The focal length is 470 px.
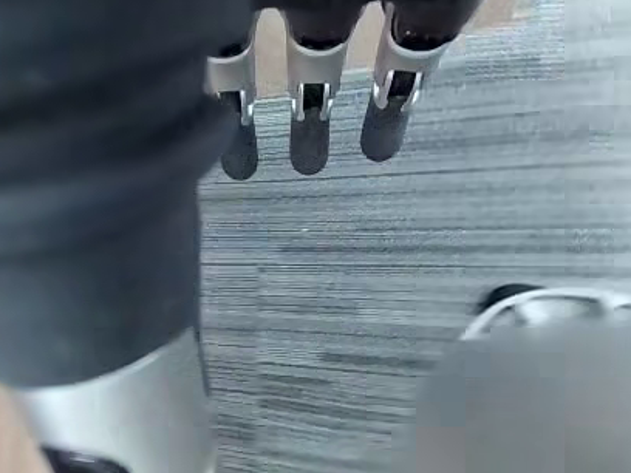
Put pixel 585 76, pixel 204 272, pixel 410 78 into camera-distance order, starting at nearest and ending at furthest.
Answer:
1. pixel 410 78
2. pixel 585 76
3. pixel 204 272

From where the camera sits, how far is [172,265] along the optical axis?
58 mm

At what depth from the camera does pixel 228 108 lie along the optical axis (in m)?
0.064

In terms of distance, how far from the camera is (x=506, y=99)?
59.0 centimetres

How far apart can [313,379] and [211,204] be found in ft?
0.924

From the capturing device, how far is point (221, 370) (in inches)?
25.13

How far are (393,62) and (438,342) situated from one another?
483 mm

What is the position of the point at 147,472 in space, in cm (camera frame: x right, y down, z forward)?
(-2.2, 3.1, 5.8)

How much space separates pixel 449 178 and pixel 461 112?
80 millimetres

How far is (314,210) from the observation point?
63.0 centimetres

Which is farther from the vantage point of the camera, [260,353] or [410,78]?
[260,353]

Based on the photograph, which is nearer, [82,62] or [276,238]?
[82,62]

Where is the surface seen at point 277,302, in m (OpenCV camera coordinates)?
(-0.052, 0.089, 0.630)

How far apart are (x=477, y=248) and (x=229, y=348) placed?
13.50 inches

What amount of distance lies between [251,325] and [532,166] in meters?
0.391

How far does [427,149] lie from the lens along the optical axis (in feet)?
1.987

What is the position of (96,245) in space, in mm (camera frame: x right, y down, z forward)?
(-24, 1, 48)

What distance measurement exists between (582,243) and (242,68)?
1.711ft

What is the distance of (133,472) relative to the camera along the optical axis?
5.7 cm

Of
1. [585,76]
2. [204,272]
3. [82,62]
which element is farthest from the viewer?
[204,272]

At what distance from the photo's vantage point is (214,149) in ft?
0.201

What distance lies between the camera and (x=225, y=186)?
2.176 ft
